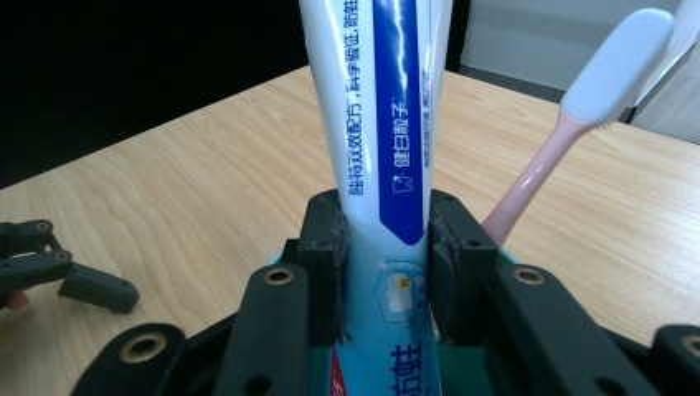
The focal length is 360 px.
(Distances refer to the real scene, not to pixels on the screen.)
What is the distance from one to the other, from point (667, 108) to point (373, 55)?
1798mm

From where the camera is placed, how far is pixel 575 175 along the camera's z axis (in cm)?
27.8

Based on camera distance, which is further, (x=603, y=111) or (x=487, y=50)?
(x=487, y=50)

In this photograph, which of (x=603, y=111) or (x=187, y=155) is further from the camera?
(x=187, y=155)

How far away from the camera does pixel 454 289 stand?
0.07 m

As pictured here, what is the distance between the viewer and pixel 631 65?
93 mm

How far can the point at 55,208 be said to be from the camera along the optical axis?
1.034 feet

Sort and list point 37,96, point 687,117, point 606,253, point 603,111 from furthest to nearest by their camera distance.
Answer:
point 687,117 > point 37,96 > point 606,253 > point 603,111

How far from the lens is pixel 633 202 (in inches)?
9.91

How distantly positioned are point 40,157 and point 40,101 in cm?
8.3

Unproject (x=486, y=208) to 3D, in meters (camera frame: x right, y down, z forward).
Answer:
(0.100, 0.008, 0.262)

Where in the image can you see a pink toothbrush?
(577, 124)

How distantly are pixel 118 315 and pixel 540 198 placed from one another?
0.30 m

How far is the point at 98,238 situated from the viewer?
0.28 metres

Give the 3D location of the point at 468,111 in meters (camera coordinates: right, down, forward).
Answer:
(0.121, -0.088, 0.365)

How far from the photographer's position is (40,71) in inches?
18.98

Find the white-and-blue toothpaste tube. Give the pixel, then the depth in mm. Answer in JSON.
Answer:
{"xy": [385, 149], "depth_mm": 79}

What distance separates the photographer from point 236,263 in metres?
0.24

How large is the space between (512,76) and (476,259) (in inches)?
66.22
